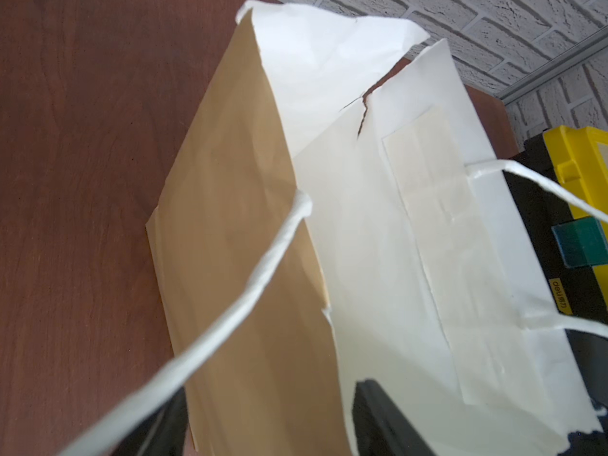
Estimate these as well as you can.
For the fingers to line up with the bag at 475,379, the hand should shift 11.4 centimeters right.
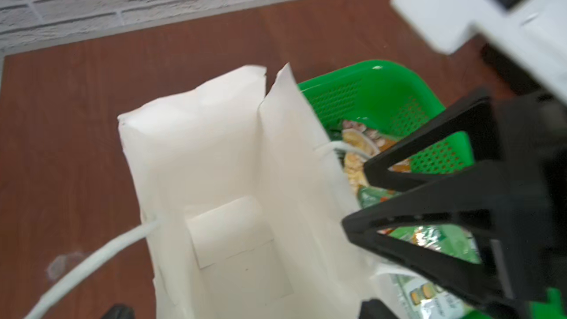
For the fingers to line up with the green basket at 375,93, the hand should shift 18.9 centimeters right.
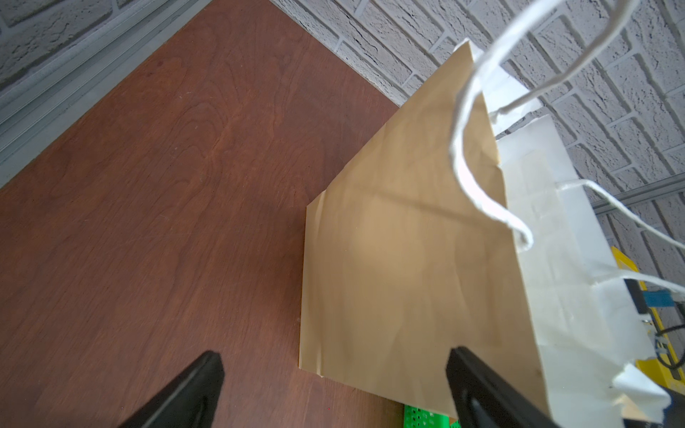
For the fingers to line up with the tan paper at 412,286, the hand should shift 4.7 centimeters right.
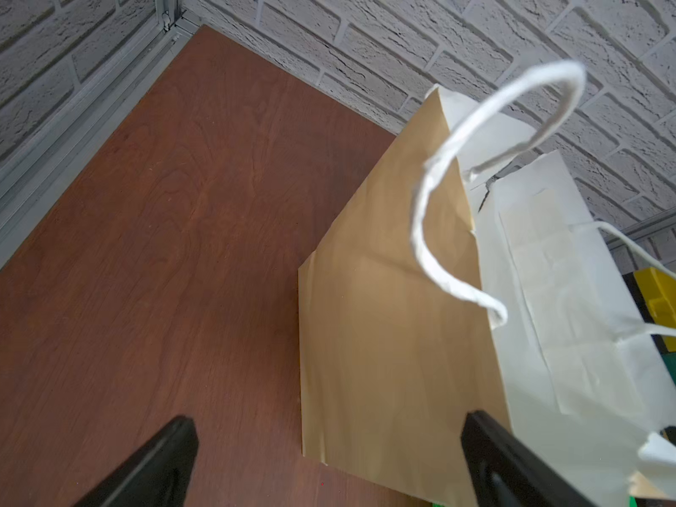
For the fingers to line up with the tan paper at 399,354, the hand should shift 4.1 centimeters right.
